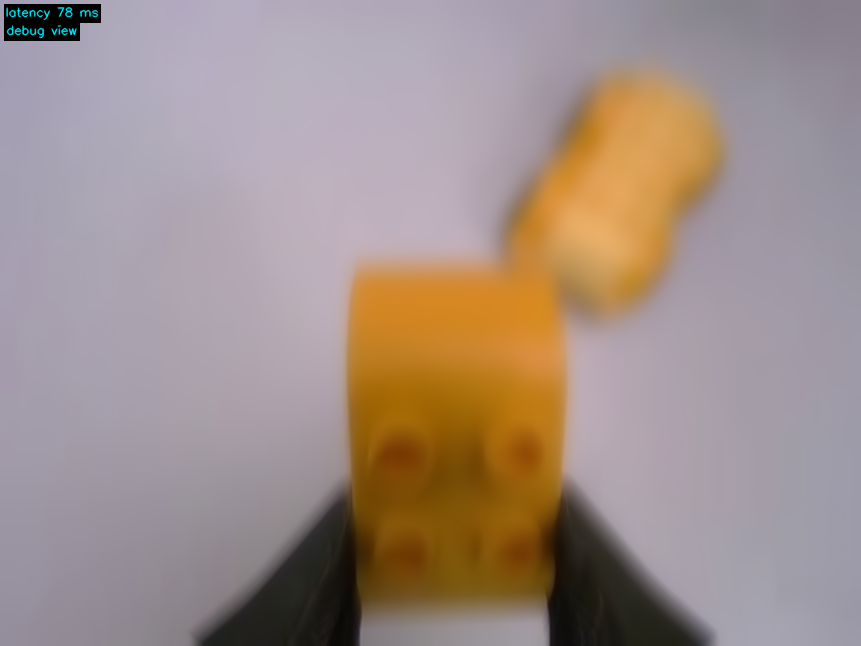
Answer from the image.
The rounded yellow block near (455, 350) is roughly 31 mm across.
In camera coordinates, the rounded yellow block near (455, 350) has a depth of 75 mm.
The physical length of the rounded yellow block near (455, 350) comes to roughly 54 mm.
